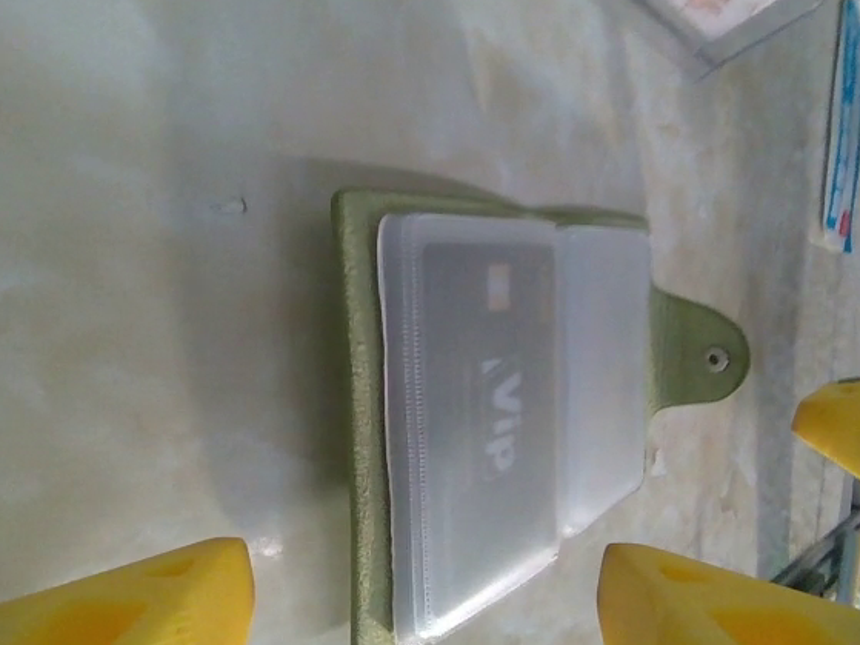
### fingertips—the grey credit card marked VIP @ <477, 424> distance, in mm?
It measures 55 mm.

